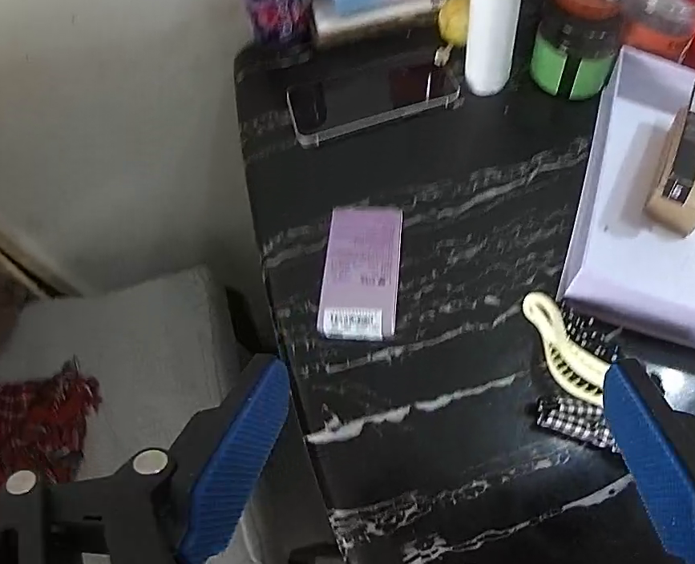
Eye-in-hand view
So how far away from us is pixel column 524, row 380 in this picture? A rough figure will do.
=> 30 centimeters
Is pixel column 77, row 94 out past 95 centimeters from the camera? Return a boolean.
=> False
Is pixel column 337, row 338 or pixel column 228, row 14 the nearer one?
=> Pixel column 337, row 338
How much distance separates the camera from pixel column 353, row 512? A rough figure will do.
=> 28 centimeters
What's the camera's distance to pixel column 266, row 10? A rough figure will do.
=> 40 centimeters
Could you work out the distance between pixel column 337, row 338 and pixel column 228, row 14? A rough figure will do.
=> 35 centimeters
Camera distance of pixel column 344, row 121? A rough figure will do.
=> 39 centimeters
